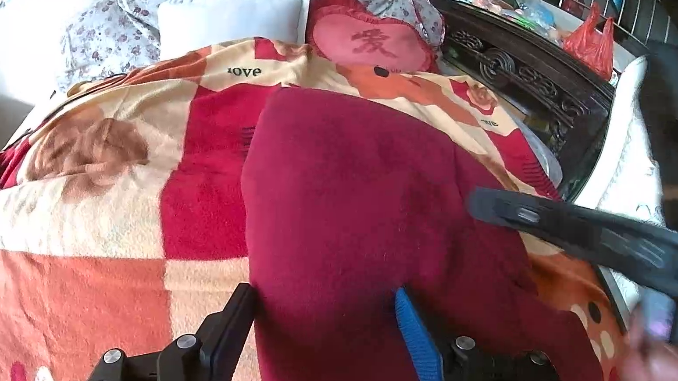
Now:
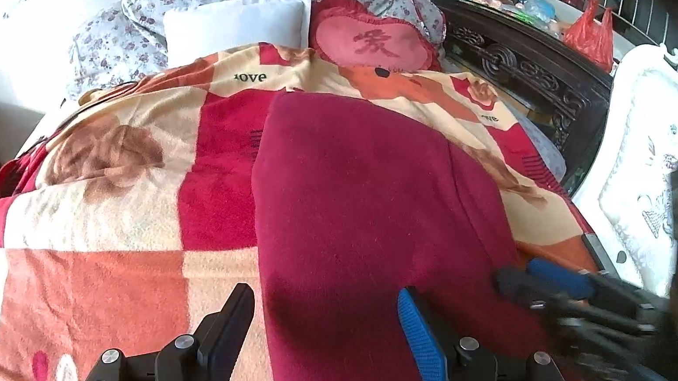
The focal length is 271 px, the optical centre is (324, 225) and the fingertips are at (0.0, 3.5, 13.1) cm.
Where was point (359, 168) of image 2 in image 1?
[361, 169]
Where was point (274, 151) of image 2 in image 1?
[268, 150]
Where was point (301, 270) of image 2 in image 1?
[298, 278]
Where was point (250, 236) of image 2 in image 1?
[239, 245]
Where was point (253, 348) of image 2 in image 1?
[244, 371]
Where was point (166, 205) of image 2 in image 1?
[147, 207]
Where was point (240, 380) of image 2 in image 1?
out of view
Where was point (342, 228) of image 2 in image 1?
[342, 232]
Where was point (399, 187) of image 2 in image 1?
[402, 191]
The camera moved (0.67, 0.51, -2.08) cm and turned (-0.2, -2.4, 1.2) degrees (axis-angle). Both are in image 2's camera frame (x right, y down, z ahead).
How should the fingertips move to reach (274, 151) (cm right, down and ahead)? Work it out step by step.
In image 1: (268, 150)
Lens distortion: small
Without the rotation = (268, 150) rotated by (0.2, 2.4, -1.2) degrees = (278, 151)
Parallax in x = 278 - 274 = 4 px, too small to triangulate
Depth by eye ≈ 16.6 cm
Right of the camera ≈ -3.2 cm
Down from the camera ≈ -4.7 cm
Offset = (right, down, depth) - fingertips = (-3.2, -4.7, 16.6) - (0.0, 3.5, 13.1) = (-3.2, -8.2, 3.5) cm
Between the fingers? no
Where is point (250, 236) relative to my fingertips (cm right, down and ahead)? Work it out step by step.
In image 1: (239, 245)
Lens distortion: small
Without the rotation = (239, 245) rotated by (0.2, 2.4, -1.2) degrees = (252, 245)
Parallax in y = 245 - 236 = 9 px, too small to triangulate
Depth by eye ≈ 18.4 cm
Right of the camera ≈ -5.2 cm
Down from the camera ≈ 0.8 cm
Offset = (right, down, depth) - fingertips = (-5.2, 0.8, 18.4) - (0.0, 3.5, 13.1) = (-5.2, -2.7, 5.3) cm
Between the fingers? no
